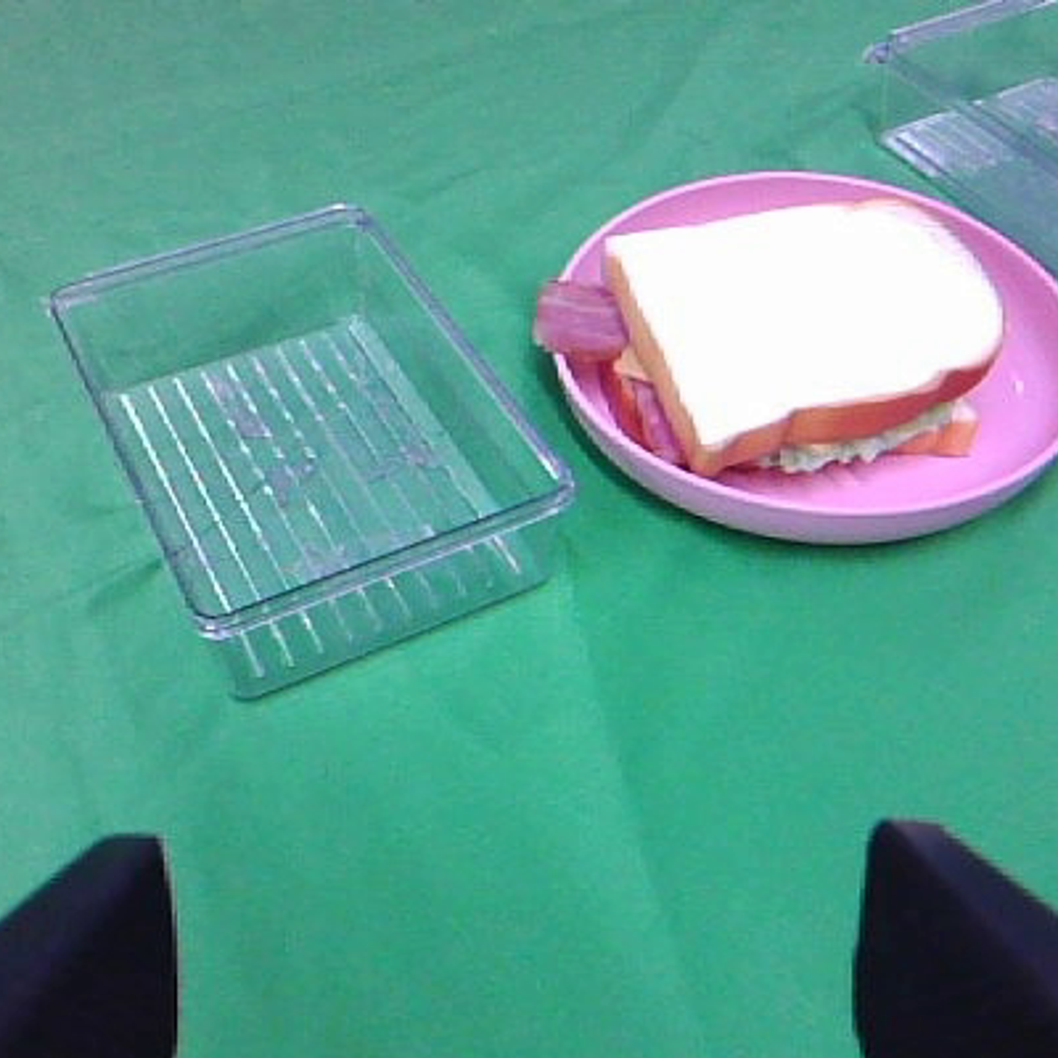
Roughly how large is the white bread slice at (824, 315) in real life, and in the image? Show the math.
True span ≈ 13.7 cm
Opposite edges: (638, 361), (984, 276)
Apparent span = √((984 - 638)² + (361 - 276)²) = 356 px
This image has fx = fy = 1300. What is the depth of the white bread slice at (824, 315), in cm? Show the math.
Depth = focal length × true span / apparent span = 1300 × 13.7 / 356 = 50.0 cm
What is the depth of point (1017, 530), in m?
0.486
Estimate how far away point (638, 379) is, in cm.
50.0
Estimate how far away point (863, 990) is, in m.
0.120
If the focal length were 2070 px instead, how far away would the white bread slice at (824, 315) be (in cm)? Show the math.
Depth = focal length × true span / apparent span = 2070 × 13.7 / 356 = 79.7 cm
